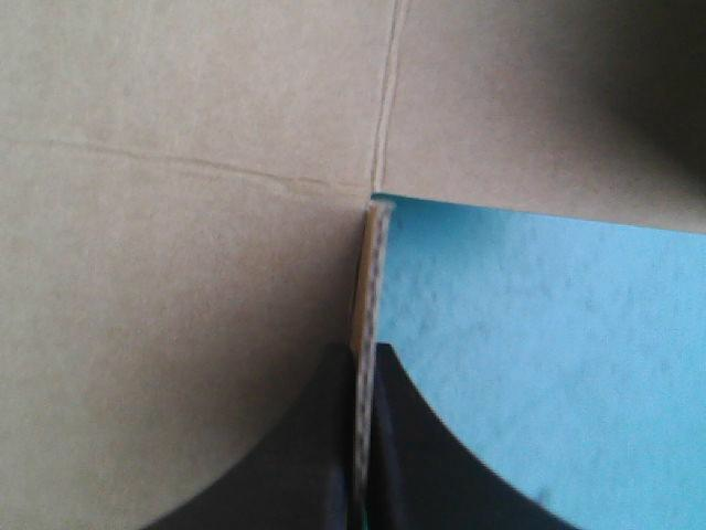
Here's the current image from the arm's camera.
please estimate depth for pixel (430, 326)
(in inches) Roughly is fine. 9
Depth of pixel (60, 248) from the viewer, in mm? 190
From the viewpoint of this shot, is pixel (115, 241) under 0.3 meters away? Yes.
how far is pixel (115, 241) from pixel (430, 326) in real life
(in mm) 124
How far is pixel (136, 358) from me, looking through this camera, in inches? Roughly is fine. 7
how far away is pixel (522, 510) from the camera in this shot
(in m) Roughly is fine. 0.06
